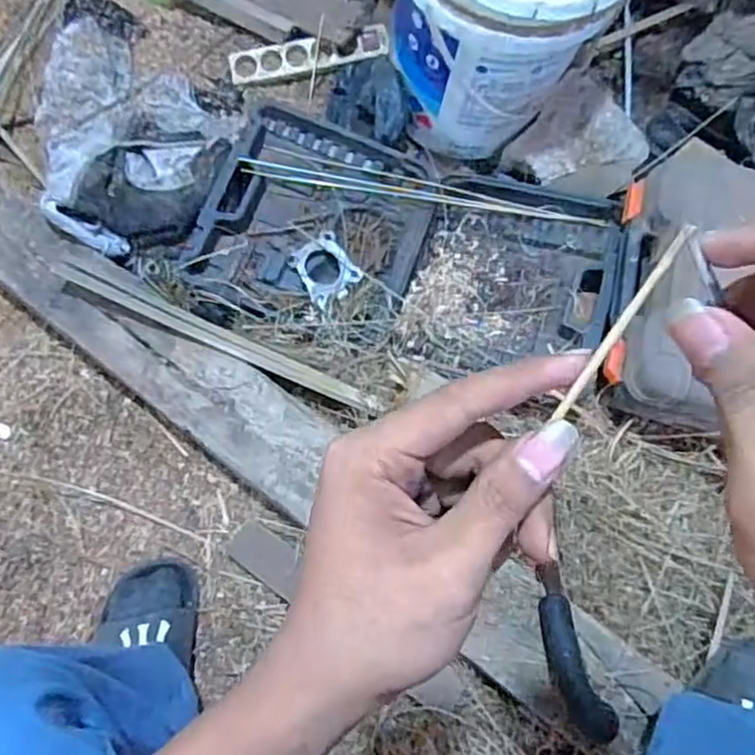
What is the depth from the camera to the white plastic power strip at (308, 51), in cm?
113.1
